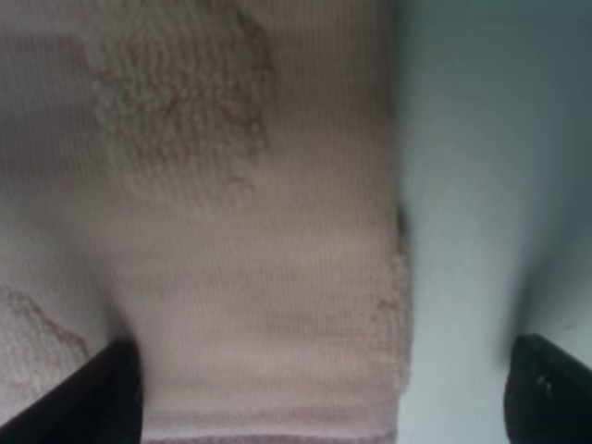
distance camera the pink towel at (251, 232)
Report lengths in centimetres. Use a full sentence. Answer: From the viewpoint of this photo, the pink towel at (251, 232) is 10.4 centimeters away.
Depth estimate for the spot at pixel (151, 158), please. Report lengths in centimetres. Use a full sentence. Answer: In camera coordinates, the spot at pixel (151, 158) has a depth of 9.6 centimeters.
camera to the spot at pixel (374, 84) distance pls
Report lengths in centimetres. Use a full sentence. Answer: In camera coordinates, the spot at pixel (374, 84) has a depth of 9.1 centimeters.
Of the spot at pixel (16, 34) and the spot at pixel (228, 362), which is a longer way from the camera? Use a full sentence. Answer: Checking the spot at pixel (16, 34) against the spot at pixel (228, 362), the farther from the camera turns out to be the spot at pixel (228, 362).
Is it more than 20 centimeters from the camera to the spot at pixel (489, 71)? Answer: No.
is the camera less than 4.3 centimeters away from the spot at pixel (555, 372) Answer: No.
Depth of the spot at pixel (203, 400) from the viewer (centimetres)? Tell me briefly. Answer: The spot at pixel (203, 400) sits 12.4 centimeters from the camera.
